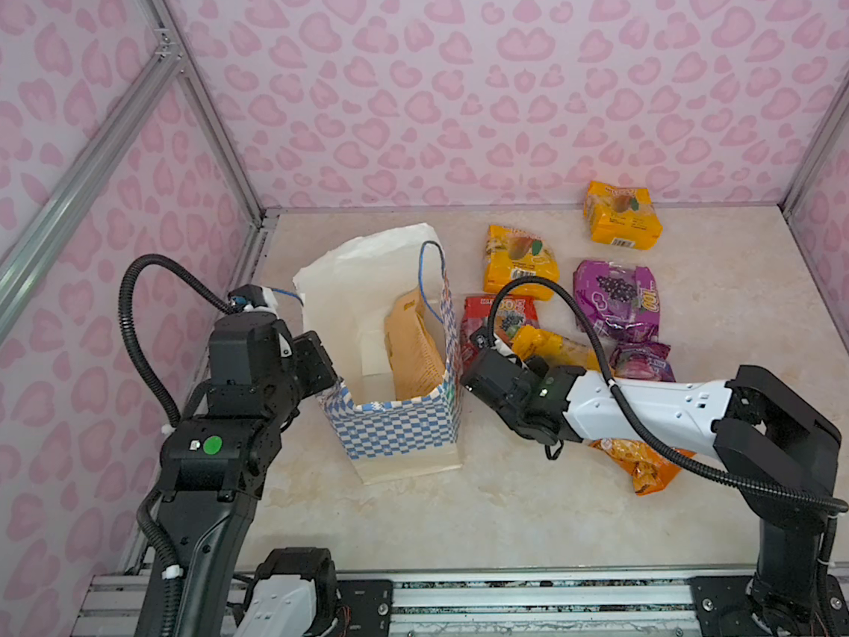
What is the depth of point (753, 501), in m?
0.501
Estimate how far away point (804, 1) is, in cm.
92.4
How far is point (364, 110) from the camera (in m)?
1.072
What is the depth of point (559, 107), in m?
1.081
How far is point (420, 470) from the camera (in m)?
0.866
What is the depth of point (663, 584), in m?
0.779
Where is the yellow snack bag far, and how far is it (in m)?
(615, 214), 1.109 m
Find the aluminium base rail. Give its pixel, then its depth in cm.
(661, 621), 74.5 cm
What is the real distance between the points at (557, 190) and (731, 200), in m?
0.402
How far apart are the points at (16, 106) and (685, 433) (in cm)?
83.4
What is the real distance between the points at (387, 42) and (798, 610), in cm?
99.7
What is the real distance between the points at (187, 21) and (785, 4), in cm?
99.4
